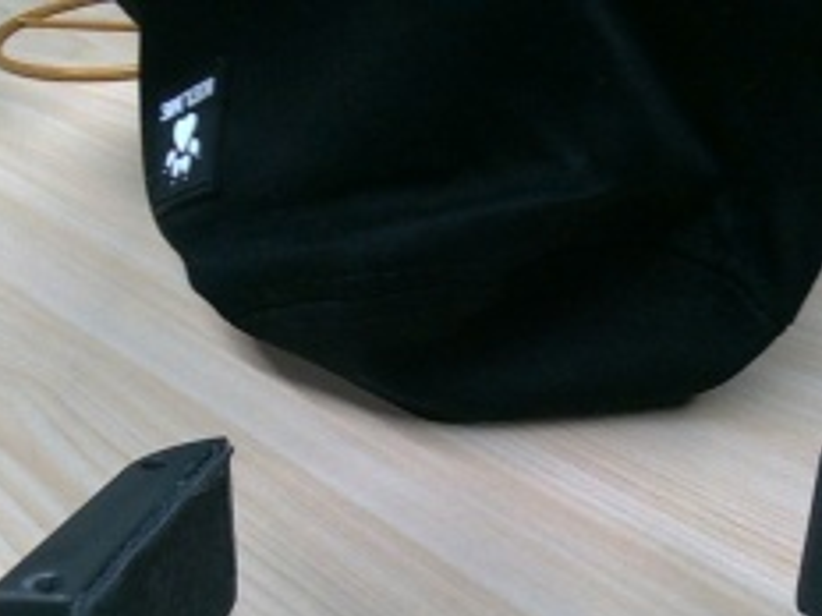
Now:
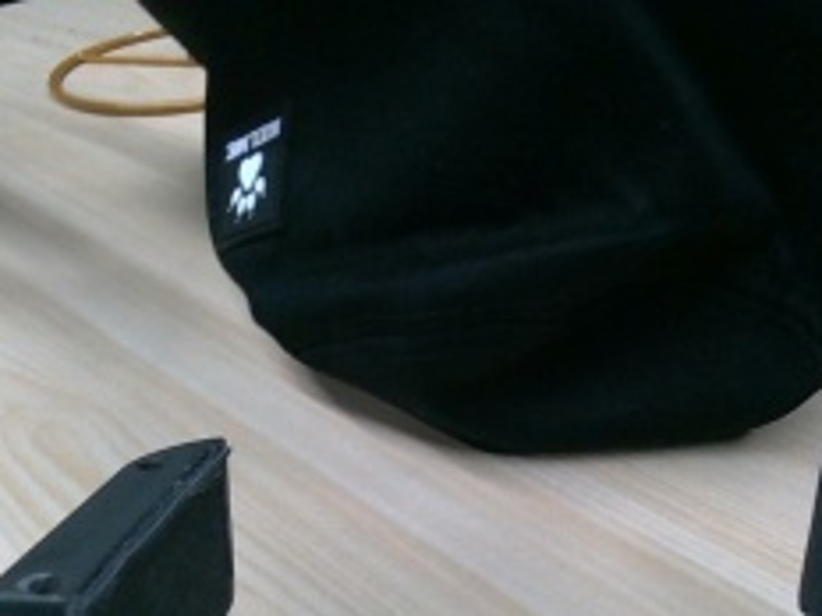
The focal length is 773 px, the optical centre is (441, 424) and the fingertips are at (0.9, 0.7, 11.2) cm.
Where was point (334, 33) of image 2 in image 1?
out of view
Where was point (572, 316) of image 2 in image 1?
[511, 280]
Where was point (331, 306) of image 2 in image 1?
[268, 270]
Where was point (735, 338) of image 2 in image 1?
[674, 302]
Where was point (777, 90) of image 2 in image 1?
[713, 48]
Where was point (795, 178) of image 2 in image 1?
[731, 140]
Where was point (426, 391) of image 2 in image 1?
[367, 358]
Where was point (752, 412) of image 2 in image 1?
[695, 378]
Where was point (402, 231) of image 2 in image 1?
[337, 192]
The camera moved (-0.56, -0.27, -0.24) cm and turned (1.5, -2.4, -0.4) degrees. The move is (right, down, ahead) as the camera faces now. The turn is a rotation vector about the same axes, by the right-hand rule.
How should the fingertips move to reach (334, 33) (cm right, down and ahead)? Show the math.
Match in image 1: out of view, so can't triangulate
Depth ≈ 16.1 cm
Right of the camera = (x - centre x) * depth / focal length = (334 - 441) * 16.1 / 773 = -2.2 cm
Down from the camera = (y - centre y) * depth / focal length = (33 - 424) * 16.1 / 773 = -8.1 cm
Offset = (right, down, depth) - fingertips = (-2.2, -8.1, 16.1) - (0.9, 0.7, 11.2) = (-3.1, -8.8, 4.9) cm
If I closed now, would that point be between the fingertips? no
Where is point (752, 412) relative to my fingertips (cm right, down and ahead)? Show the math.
Match in image 1: (695, 378)
Lens distortion: small
With the camera's turn undone = (695, 378) rotated by (-1.5, 2.4, 0.4) degrees = (731, 400)
Parallax in x = 731 - 752 = -21 px
Pixels from centre = 731 - 441 = 290 px
Depth = (focal length * move right - pixels from centre * move ahead) / parallax = (773 * (-0.56) - 290 * (-0.24)) / (-21) = (-432.88 - (-69.6)) / (-21) = -363.28 / (-21) = 17.3 cm
Right of the camera = (x - centre x) * depth / focal length = (752 - 441) * 17.3 / 773 = 7.0 cm
Down from the camera = (y - centre y) * depth / focal length = (412 - 424) * 17.3 / 773 = -0.3 cm
Offset = (right, down, depth) - fingertips = (7.0, -0.3, 17.3) - (0.9, 0.7, 11.2) = (6.1, -1.0, 6.1) cm
If I closed now, would that point be between the fingertips? no
